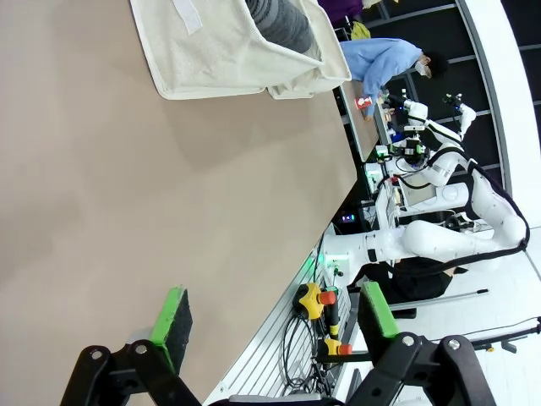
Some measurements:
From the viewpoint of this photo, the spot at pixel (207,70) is 311 mm away.
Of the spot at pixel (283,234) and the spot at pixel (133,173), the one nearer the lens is the spot at pixel (133,173).
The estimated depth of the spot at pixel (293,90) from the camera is 592 mm.
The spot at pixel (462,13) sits 3001 mm from the camera.
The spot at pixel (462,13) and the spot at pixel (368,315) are 4758 mm apart.
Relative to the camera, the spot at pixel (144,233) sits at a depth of 280 mm.
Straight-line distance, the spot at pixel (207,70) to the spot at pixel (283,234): 308 mm.
